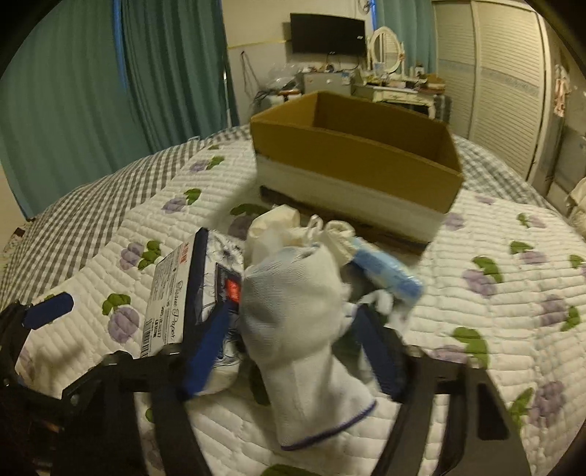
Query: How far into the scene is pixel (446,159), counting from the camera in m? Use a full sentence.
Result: The camera is separated from pixel (446,159) by 0.217 m.
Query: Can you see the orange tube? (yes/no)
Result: No
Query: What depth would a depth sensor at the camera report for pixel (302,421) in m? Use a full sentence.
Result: The distance between the lens and pixel (302,421) is 0.095 m.
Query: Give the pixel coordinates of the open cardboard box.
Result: (351,154)
